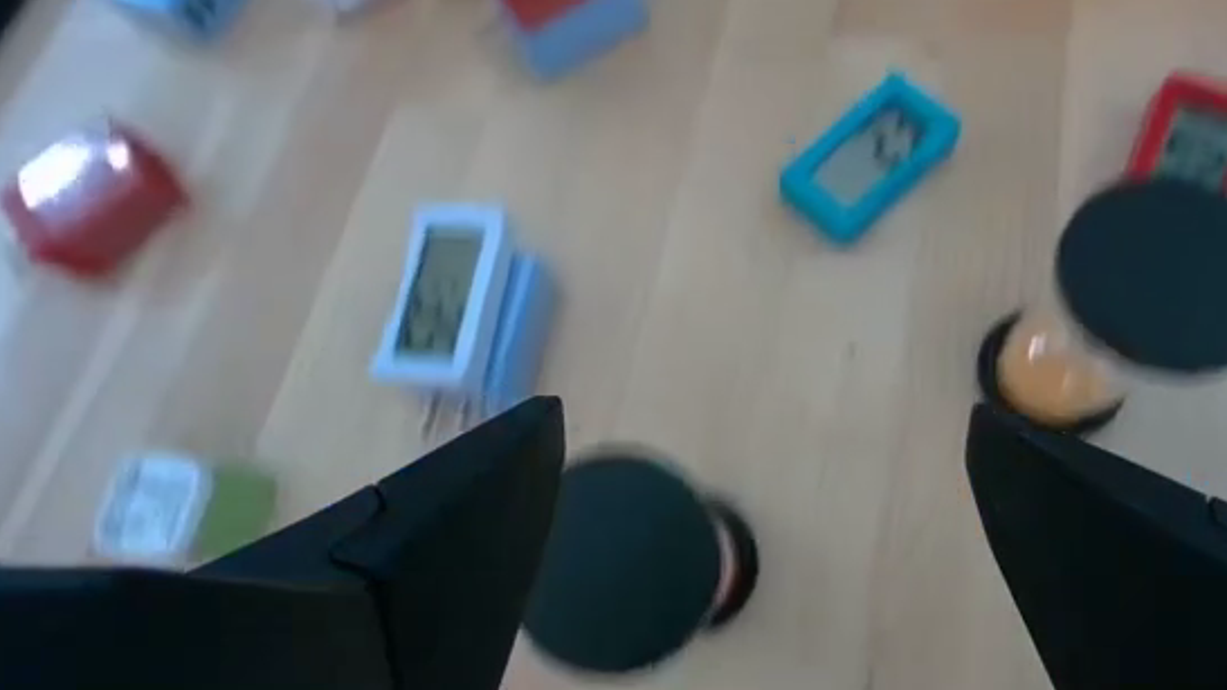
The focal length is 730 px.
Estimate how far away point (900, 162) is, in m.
0.271
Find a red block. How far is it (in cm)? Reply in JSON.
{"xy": [95, 194], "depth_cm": 30.1}
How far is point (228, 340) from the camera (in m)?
0.299
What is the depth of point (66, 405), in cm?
29.9
